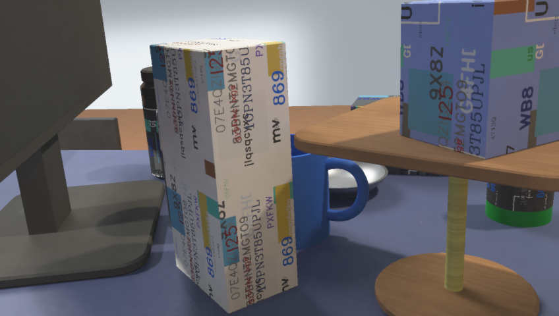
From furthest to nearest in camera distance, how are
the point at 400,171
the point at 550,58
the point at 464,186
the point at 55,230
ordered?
the point at 400,171
the point at 55,230
the point at 464,186
the point at 550,58

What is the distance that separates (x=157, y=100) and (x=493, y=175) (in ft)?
0.809

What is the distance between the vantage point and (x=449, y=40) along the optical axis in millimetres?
277

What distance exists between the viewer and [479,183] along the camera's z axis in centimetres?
59.4

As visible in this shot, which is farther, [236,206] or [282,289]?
[282,289]

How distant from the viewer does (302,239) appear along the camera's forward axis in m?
0.462

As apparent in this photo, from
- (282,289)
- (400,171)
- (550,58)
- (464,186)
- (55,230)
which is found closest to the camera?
(550,58)

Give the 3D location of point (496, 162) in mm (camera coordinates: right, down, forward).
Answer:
(108, 2, 266)

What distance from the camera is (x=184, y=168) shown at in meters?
0.387

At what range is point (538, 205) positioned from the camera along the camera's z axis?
47.5cm

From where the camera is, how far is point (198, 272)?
40.6 centimetres

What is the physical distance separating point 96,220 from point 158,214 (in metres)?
0.059

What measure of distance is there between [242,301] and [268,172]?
0.310 feet

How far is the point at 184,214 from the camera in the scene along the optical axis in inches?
15.93

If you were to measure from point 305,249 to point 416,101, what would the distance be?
20.1 centimetres

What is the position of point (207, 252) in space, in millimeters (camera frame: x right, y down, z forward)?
(-51, 67, 382)

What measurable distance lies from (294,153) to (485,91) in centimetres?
26.8

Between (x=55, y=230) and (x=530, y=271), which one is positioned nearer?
(x=530, y=271)

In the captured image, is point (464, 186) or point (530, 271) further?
point (530, 271)

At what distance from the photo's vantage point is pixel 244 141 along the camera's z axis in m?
0.351

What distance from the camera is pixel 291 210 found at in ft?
1.268

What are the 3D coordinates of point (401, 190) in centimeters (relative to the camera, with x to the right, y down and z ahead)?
(13.3, 3.6, 58.6)

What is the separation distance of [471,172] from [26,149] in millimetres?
330
